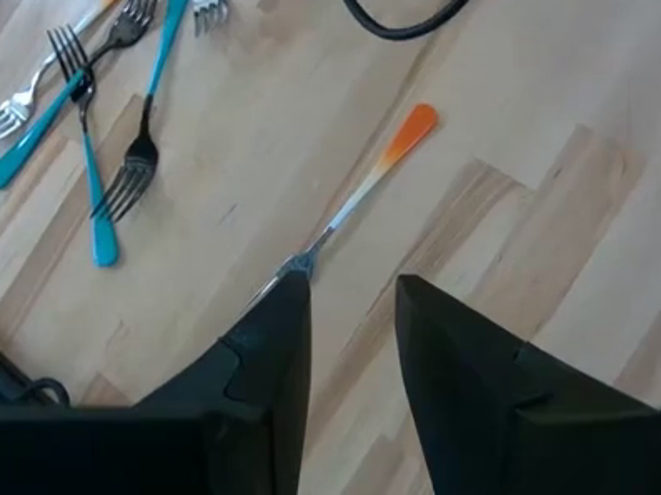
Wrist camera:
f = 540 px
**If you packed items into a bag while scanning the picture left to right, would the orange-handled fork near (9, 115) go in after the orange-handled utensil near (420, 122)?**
No.

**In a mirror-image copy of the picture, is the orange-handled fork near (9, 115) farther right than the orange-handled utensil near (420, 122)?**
Yes.

